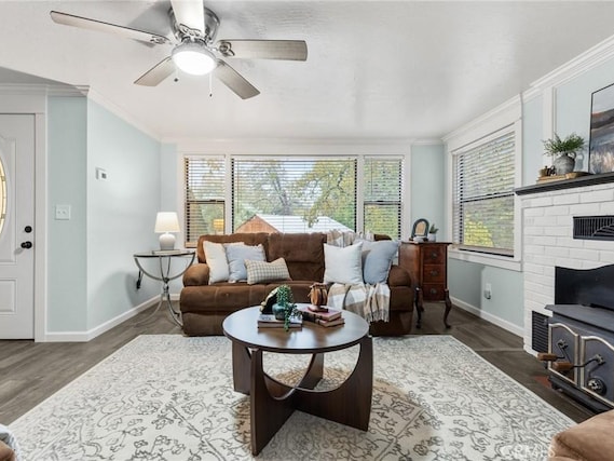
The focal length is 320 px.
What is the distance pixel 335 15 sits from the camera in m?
1.93

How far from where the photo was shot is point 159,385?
217 cm

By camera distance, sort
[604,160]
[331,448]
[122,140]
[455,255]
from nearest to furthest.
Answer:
[331,448] < [604,160] < [122,140] < [455,255]

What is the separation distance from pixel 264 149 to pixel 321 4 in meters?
3.00

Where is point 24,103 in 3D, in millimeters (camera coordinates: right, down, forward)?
(-2655, -1195, 2892)

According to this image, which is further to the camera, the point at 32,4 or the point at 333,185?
the point at 333,185

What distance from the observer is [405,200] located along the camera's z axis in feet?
16.0

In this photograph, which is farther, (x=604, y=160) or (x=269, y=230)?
(x=269, y=230)

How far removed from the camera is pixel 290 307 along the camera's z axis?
1948 millimetres

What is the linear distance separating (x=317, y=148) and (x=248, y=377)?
3.57 m

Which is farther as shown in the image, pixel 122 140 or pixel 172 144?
pixel 172 144

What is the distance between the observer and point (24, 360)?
2528mm

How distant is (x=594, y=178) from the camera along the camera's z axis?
2.20 meters

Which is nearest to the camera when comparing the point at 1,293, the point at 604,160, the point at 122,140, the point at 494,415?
the point at 494,415

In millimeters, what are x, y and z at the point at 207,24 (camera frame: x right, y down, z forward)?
(-607, -1256, 1926)

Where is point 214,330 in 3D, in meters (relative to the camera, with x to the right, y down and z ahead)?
(-0.93, 1.00, 3.15)

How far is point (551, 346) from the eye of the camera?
7.29 feet

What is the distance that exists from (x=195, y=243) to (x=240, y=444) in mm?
3601

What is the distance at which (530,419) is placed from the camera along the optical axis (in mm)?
1871

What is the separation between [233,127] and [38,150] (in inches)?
83.1

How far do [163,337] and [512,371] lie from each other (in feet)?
9.97

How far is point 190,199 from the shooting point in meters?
4.78

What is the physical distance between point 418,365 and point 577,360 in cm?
98
